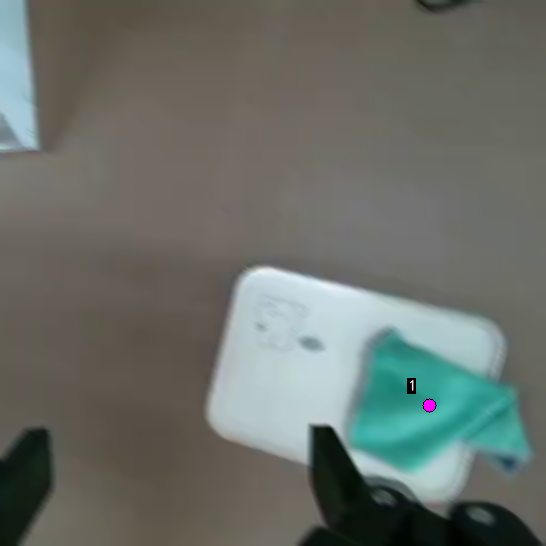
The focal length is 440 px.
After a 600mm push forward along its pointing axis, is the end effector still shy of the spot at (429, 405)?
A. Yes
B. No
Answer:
B
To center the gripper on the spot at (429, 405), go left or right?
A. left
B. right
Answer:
B
